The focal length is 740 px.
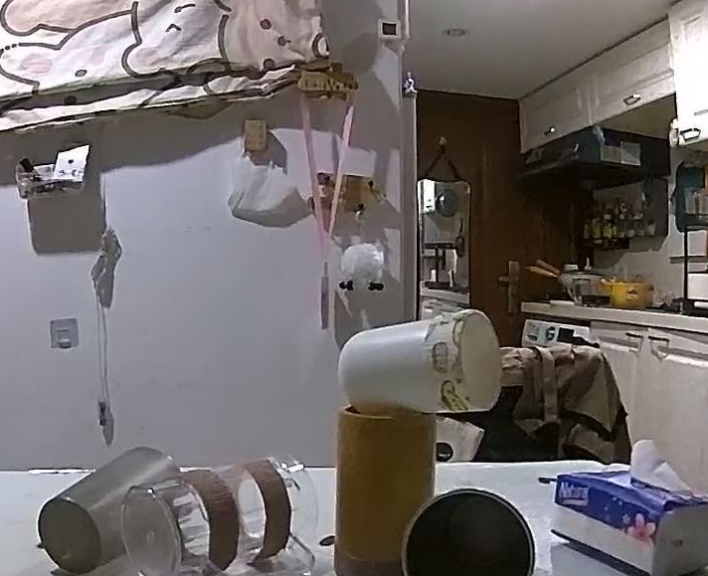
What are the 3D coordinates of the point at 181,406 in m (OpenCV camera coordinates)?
(-0.329, 0.221, 1.376)

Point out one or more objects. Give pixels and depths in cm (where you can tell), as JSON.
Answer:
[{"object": "black cup", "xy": [466, 554], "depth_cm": 42.7}, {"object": "tall brown cylinder", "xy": [382, 496], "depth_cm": 47.4}, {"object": "white cup", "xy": [419, 376], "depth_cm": 45.9}, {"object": "steel cup", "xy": [94, 512], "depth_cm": 46.8}, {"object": "tissue box", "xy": [639, 517], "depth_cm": 48.3}, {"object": "clear glass mug", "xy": [215, 523]}]

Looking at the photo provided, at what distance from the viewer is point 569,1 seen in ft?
7.766

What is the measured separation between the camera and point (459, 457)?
1391 millimetres

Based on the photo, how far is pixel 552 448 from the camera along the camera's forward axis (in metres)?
1.432

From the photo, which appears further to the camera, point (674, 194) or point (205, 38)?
point (674, 194)

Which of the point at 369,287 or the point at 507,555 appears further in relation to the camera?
the point at 369,287

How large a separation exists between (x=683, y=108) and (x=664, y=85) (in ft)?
0.778

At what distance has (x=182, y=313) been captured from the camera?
1.381 m

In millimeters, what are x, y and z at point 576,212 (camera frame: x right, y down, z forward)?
(1140, -425, 3718)

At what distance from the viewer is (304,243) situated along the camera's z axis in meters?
1.412

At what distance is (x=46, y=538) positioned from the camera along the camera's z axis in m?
0.478

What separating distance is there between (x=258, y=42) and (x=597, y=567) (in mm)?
1154

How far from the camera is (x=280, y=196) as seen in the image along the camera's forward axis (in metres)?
1.405

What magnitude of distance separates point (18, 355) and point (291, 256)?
563 millimetres

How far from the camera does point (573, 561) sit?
523 mm

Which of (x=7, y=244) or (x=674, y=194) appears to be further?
(x=674, y=194)

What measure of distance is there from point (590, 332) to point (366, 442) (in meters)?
2.567
